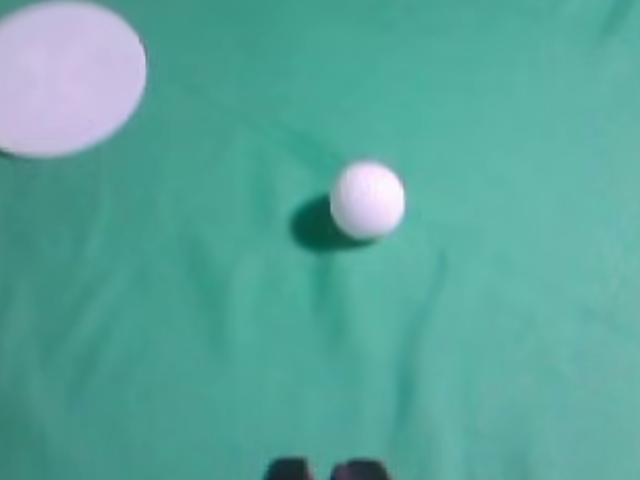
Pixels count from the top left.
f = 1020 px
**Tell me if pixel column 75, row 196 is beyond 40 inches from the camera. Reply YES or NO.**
NO.

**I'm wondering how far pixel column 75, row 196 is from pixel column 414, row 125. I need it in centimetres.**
20.9 centimetres

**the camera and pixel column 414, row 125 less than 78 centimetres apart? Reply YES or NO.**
YES.

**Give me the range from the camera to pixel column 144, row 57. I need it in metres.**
0.671 metres or so.

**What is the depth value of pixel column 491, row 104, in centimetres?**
Estimated at 60.5 centimetres.

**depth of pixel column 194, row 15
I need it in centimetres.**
Around 69.5 centimetres.

